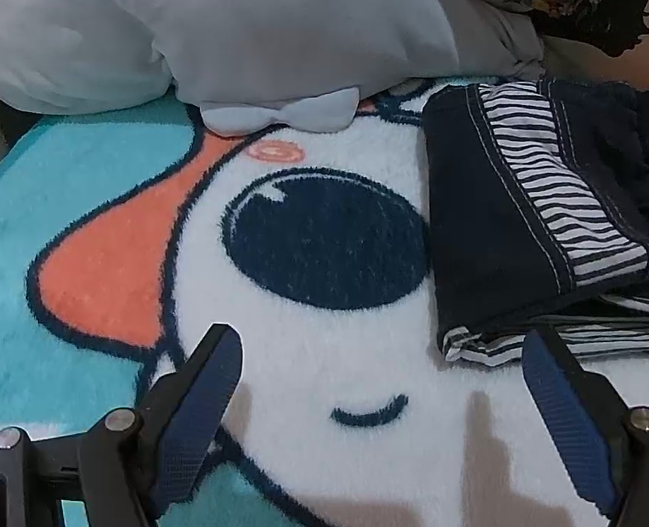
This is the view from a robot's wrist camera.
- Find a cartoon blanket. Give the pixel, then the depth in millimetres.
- <104, 233>, 213mm
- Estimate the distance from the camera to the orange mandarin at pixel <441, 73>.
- I'd need a view that shows the orange mandarin, and this one doesn't.
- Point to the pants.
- <562, 218>
